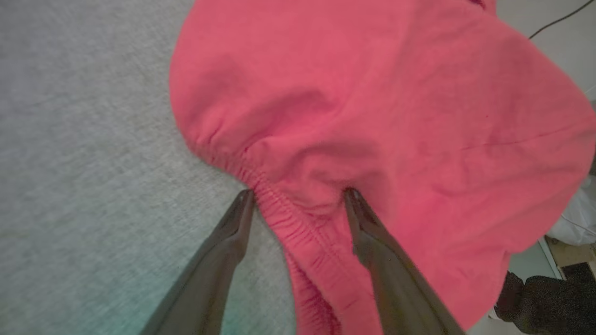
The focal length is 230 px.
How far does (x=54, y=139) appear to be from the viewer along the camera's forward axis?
90mm

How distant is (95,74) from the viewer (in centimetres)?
10.4

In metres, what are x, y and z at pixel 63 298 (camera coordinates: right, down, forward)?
(-0.088, 0.045, 0.079)

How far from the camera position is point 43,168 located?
0.086 m

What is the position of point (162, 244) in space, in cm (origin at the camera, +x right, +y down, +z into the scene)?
(-5.9, 2.9, 9.8)

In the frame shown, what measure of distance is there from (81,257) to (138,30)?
11.6 cm

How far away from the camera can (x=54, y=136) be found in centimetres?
9.1

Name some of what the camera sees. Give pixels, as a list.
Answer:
- garment (372,116)

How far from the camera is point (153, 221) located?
99mm

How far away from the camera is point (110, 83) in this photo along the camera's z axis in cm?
10.5

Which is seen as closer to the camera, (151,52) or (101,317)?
(101,317)

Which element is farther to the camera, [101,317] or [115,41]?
[115,41]

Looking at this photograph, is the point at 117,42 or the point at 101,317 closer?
the point at 101,317

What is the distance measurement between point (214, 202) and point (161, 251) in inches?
1.19

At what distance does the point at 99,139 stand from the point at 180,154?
0.111 feet

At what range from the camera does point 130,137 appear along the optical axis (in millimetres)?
103

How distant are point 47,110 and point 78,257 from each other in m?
0.065

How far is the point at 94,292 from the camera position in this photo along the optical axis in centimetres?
8.4
